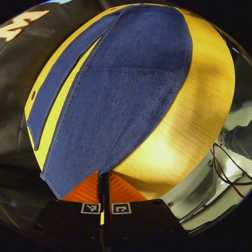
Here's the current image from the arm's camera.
How far from the camera would you say the spot at pixel (79, 109) is in centimetres? Format: JSON Answer: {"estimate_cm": 19.2}
Order the spot at pixel (140, 133) and the wooden table @ (190, 112) by distance to the camera: which is closest? Format: JSON Answer: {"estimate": "wooden table @ (190, 112)"}
Is it the case that the spot at pixel (103, 70) lies farther from the camera than the spot at pixel (53, 138)? Format: JSON Answer: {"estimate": false}
